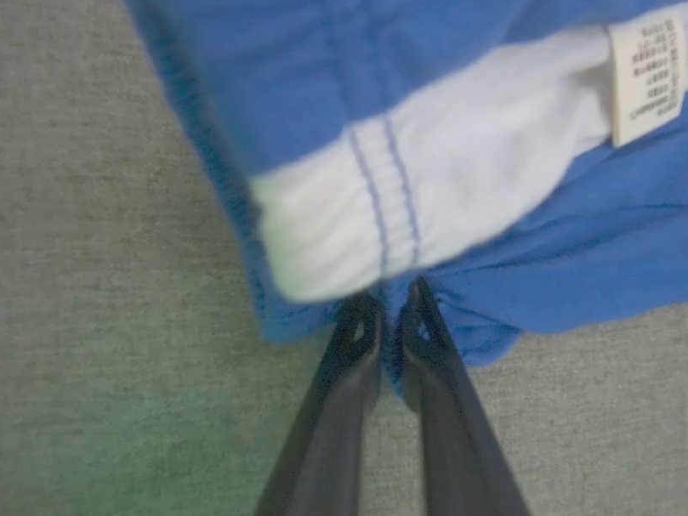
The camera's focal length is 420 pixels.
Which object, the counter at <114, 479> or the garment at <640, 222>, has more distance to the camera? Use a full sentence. Comparing how far the counter at <114, 479> and the garment at <640, 222> are from the camera, the farther is the garment.
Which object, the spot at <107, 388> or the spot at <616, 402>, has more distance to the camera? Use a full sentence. Comparing how far the spot at <107, 388> and the spot at <616, 402> are from the camera, the farther is the spot at <616, 402>.
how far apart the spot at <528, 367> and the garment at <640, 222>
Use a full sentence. In the real scene, the spot at <528, 367> and the garment at <640, 222> are separated by 0.051 m, point to point.
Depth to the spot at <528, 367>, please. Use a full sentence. The range from the camera to the spot at <528, 367> is 0.107 m.
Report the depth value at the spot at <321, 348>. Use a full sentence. Seen from the camera, the spot at <321, 348> lies at a depth of 0.096 m.
